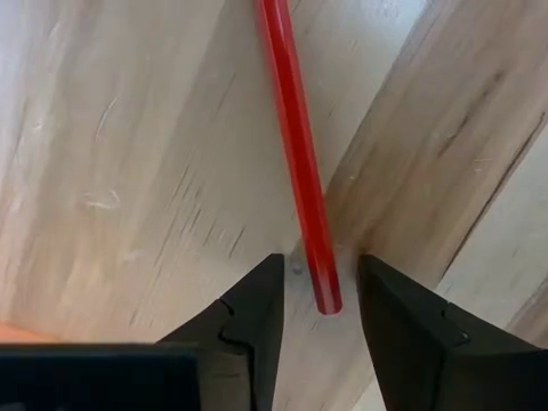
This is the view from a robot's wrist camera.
what is distance between the surface at [101, 45] and the surface at [248, 17] -> 3.6cm
How far does the camera sit from the surface at [15, 143]? -> 9.9cm
Is the surface at [97, 321] nearer the camera than the surface at [316, 80], or is it the reverse? -> the surface at [316, 80]
Checking: how far is the surface at [101, 45] from my camera right now? -> 9.1cm
Can you tell how far the surface at [544, 191] is from the camera? -> 9.5cm
How much is the distance from the surface at [544, 191] to the surface at [15, 143]? -> 14.1cm
